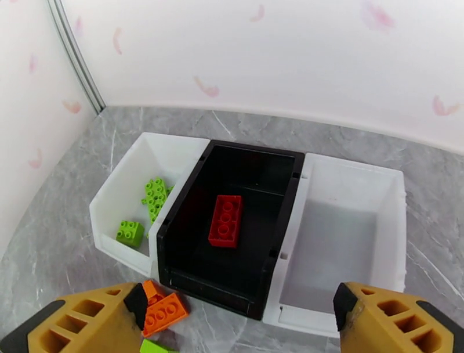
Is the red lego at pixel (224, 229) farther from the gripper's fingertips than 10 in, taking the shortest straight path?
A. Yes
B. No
B
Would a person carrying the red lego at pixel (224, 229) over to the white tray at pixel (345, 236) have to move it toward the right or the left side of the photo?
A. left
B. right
B
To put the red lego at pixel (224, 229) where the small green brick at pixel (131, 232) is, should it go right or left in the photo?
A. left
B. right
A
